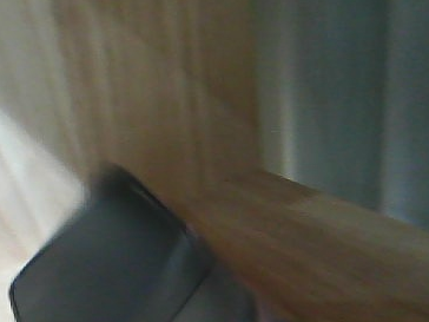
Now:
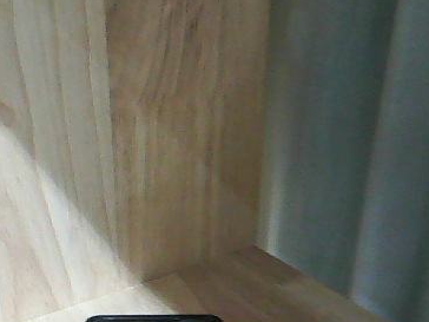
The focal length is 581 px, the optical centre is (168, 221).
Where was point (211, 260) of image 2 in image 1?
[209, 189]
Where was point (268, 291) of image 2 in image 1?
[275, 215]
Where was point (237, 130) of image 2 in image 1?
[219, 27]
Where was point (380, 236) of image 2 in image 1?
[407, 139]
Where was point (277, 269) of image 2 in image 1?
[286, 190]
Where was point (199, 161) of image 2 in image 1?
[176, 68]
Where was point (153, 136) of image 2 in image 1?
[113, 40]
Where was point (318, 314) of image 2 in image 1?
[336, 232]
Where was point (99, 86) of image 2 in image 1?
out of view
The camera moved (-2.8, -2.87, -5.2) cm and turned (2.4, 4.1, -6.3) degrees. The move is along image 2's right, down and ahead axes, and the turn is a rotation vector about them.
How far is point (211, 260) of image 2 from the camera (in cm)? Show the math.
Same point in image 1: (209, 189)
Lens distortion: small
Corrected for the turn = (209, 189) rotated by (-2.4, -4.1, 6.3) degrees = (169, 216)
Shift in y = 216 − 260 = -44 px
Pixels from centre = 216 − 221 = -5 px
Depth = (focal length × move down − pixels from centre × move ahead) / shift = (581 × (-2.87) − (-5) × (-5.2)) / (-44) = (-1667.47 − 26) / (-44) = -1693.47 / (-44) = 38.5 cm
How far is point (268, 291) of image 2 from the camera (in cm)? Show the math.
Same point in image 1: (275, 215)
Lens distortion: small
Corrected for the turn = (275, 215) rotated by (-2.4, -4.1, 6.3) degrees = (231, 249)
Shift in y = 249 − 291 = -42 px
Pixels from centre = 249 − 221 = 28 px
Depth = (focal length × move down − pixels from centre × move ahead) / shift = (581 × (-2.87) − 28 × (-5.2)) / (-42) = (-1667.47 − (-145.6)) / (-42) = -1521.87 / (-42) = 36.2 cm
